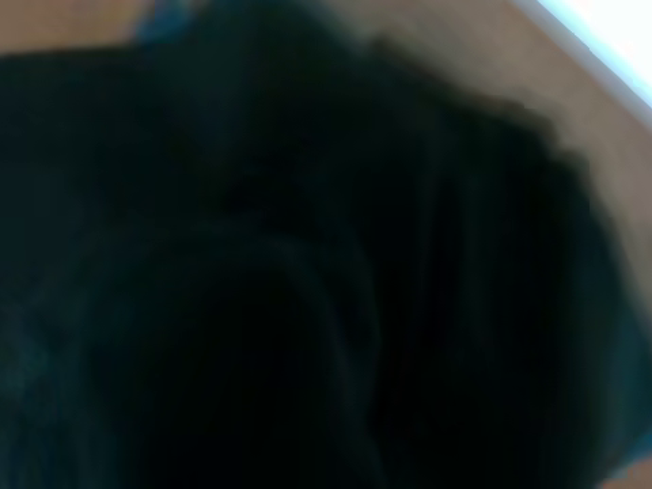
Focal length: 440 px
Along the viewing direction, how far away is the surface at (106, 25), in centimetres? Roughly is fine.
I'd say 24 centimetres.
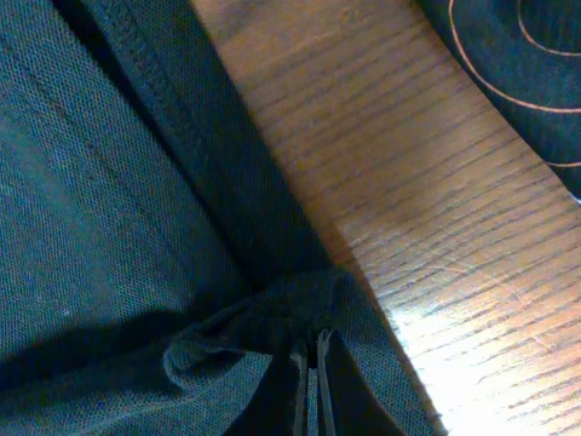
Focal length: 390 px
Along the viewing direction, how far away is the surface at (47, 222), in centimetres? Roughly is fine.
I'd say 11 centimetres.
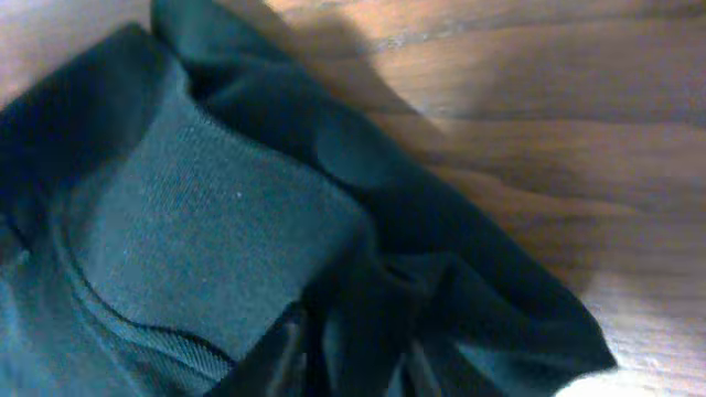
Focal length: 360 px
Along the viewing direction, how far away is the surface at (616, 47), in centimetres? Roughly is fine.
I'd say 9 centimetres.
